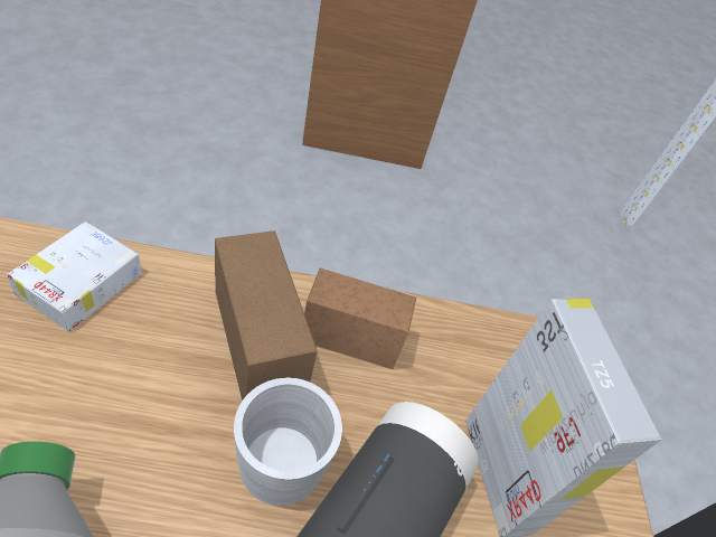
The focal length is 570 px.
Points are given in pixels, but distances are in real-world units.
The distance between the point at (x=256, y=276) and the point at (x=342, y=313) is 5.3 centimetres.
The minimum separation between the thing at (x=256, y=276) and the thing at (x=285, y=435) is 0.7 centimetres.
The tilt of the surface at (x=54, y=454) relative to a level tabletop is 40 degrees.
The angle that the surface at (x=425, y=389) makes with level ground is 0 degrees.
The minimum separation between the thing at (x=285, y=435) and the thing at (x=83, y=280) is 12.1 centimetres.
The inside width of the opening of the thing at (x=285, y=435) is 4.4 centimetres.
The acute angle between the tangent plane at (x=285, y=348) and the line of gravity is 90 degrees.
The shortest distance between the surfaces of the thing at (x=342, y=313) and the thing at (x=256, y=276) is 0.7 centimetres.
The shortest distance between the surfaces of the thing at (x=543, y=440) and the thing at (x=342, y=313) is 5.2 centimetres.
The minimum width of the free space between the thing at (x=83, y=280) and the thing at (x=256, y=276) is 4.8 centimetres.
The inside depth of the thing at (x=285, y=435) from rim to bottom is 4.2 centimetres.
